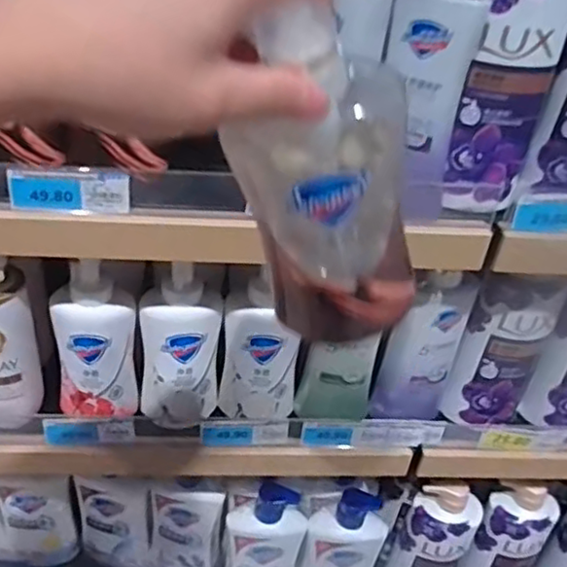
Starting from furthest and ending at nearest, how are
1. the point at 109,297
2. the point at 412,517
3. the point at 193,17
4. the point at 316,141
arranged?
1. the point at 412,517
2. the point at 109,297
3. the point at 316,141
4. the point at 193,17

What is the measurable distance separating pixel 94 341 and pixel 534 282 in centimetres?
46.4

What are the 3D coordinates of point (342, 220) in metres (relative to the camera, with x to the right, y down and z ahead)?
(0.029, -0.031, 0.325)

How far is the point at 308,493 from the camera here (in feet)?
3.035

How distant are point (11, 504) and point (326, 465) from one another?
45.3cm

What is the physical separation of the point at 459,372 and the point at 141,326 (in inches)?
14.61

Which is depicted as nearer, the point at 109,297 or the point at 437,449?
the point at 109,297

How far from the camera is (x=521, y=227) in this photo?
2.004ft

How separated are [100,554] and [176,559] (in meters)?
0.117

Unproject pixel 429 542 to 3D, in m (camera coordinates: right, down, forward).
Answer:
(0.192, 0.342, 0.902)

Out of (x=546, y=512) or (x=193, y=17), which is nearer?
(x=193, y=17)

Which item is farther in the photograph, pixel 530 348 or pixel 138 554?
pixel 138 554

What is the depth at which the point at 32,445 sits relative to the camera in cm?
74.9

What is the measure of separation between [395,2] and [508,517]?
0.698 m

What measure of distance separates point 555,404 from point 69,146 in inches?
24.76

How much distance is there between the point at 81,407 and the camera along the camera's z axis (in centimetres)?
74.0

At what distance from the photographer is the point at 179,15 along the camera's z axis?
9.00 inches

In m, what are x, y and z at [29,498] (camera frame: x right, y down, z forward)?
(-0.351, 0.297, 0.908)

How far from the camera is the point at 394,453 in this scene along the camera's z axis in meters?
0.805

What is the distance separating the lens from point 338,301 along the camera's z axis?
373 millimetres

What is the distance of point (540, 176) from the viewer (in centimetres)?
61.8

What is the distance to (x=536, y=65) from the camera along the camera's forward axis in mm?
549

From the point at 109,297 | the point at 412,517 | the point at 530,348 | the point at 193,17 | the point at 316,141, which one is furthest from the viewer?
the point at 412,517
